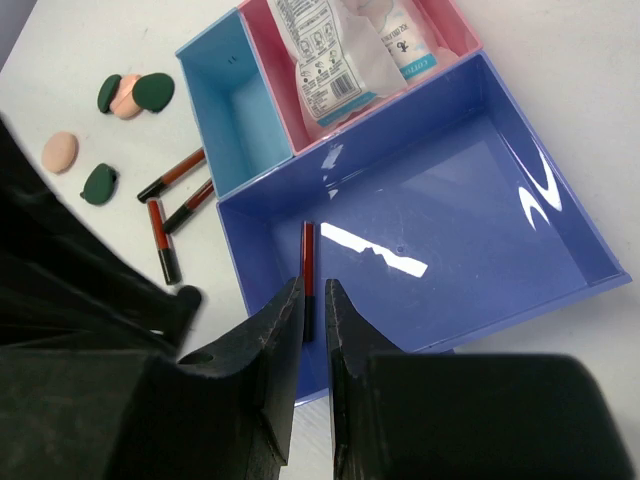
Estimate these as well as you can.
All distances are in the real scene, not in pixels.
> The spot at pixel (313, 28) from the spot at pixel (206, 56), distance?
Roughly 14.3 cm.
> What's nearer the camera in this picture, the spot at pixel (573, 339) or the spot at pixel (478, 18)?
The spot at pixel (573, 339).
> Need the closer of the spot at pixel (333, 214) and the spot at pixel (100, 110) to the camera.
The spot at pixel (333, 214).
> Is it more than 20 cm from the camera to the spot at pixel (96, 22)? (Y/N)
Y.
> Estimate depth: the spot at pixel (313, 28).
Roughly 28.5 cm.
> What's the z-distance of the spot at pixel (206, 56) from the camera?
Roughly 37.7 cm.
